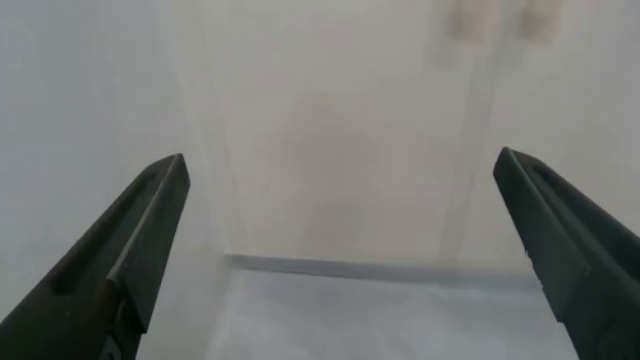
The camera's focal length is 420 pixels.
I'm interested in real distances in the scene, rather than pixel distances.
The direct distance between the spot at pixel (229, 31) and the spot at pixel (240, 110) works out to 11.5 cm.
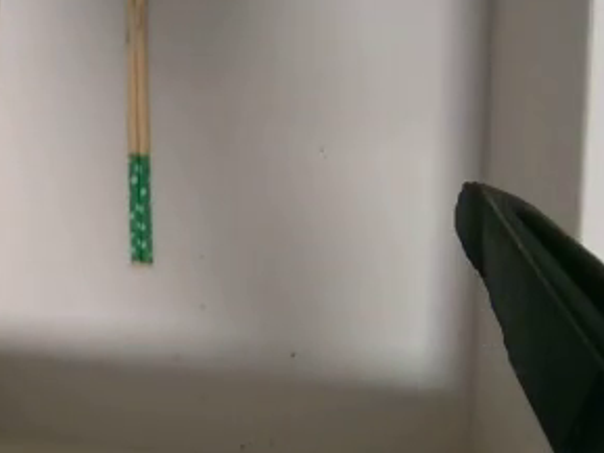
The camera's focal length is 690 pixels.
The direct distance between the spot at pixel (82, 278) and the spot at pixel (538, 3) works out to 29.8 cm.
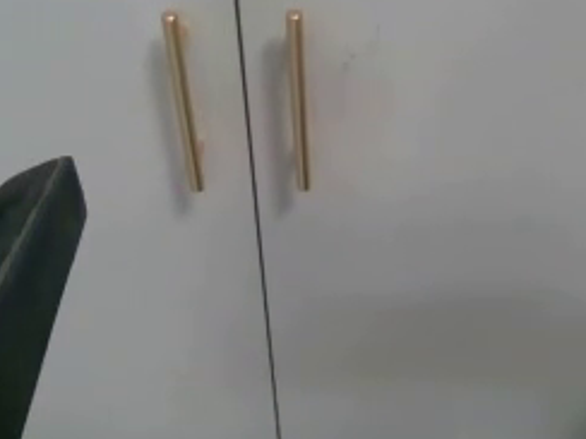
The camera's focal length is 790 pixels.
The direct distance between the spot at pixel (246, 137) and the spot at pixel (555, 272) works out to 30.0 cm.
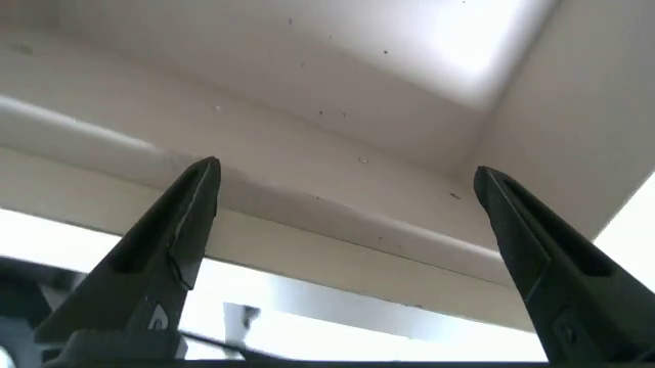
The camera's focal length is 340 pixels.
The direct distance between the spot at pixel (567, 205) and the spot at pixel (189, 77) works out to 25.3 cm.
